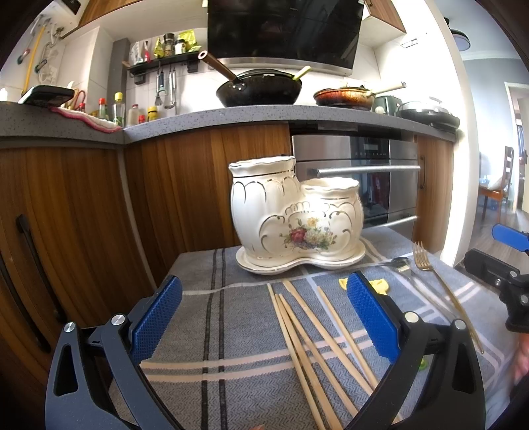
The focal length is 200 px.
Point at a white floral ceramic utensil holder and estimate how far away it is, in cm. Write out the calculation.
Pixel: (285, 221)
Edge pixels: (232, 215), (362, 208)
Size in pixels = √((362 − 232)² + (215 − 208)²) = 130 px
Physical size ≈ 16.3 cm
Depth = focal length × physical size / size in pixels = 200 × 16.3 / 130 = 25.1 cm
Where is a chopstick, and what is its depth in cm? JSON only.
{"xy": [302, 376], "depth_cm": 12.3}
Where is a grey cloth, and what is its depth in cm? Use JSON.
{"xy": [254, 387], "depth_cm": 11.7}
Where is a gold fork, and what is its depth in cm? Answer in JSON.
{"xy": [423, 263], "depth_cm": 23.3}
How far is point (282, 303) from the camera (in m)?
0.216
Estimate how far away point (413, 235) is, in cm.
76.9
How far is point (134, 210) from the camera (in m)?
0.483
